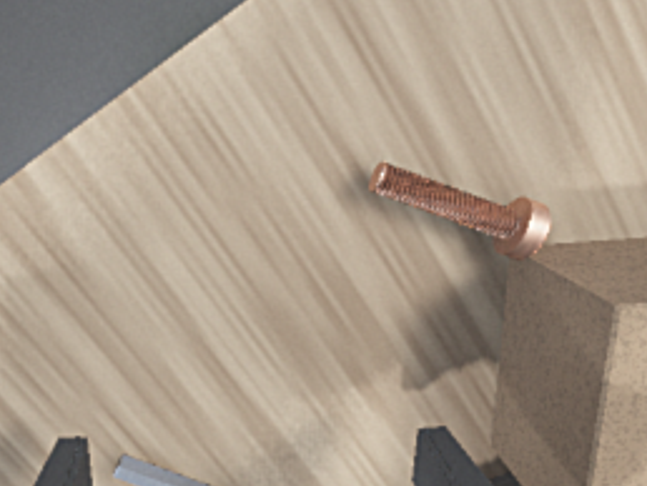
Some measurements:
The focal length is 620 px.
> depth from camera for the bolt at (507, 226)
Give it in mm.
About 163 millimetres
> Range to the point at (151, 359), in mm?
About 166 millimetres
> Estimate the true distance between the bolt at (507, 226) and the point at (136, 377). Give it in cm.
About 10.6 centimetres
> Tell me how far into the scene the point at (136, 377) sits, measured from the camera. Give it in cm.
About 16.6 centimetres
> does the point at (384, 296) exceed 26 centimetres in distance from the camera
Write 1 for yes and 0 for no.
0
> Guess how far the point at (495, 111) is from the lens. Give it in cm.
About 16.6 centimetres
